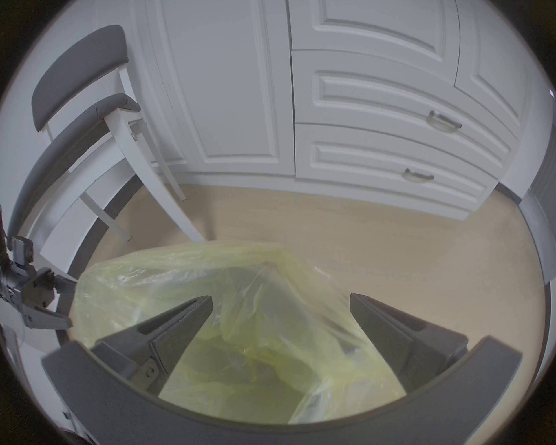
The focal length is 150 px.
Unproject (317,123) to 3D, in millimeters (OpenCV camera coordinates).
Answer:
(103, -258, 341)

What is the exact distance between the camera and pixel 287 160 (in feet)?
1.501

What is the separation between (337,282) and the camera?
355 millimetres

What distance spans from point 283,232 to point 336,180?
247 millimetres

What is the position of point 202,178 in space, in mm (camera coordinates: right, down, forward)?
(-343, -202, 628)

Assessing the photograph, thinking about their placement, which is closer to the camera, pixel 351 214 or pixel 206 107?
pixel 206 107

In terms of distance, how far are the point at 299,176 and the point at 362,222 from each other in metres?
0.264

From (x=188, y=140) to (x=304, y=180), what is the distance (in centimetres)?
45.0

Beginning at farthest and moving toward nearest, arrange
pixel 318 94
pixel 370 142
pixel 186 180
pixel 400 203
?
pixel 186 180
pixel 400 203
pixel 370 142
pixel 318 94

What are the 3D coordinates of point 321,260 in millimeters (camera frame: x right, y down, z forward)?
(120, 103, 398)

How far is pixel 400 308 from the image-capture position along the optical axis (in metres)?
0.287

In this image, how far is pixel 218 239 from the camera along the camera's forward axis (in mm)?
472

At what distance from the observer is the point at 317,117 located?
32.9cm

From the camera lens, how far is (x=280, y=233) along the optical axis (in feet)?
1.529

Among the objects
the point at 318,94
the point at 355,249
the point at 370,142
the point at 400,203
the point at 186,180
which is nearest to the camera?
the point at 318,94

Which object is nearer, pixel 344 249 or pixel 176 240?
pixel 344 249

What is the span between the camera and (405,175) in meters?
0.370

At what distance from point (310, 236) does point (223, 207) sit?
13.57 inches

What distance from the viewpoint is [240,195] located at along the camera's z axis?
595 mm

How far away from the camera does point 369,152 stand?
0.361 metres

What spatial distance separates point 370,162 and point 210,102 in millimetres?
501

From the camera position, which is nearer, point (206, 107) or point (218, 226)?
point (206, 107)

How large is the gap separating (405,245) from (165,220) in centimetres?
90.9
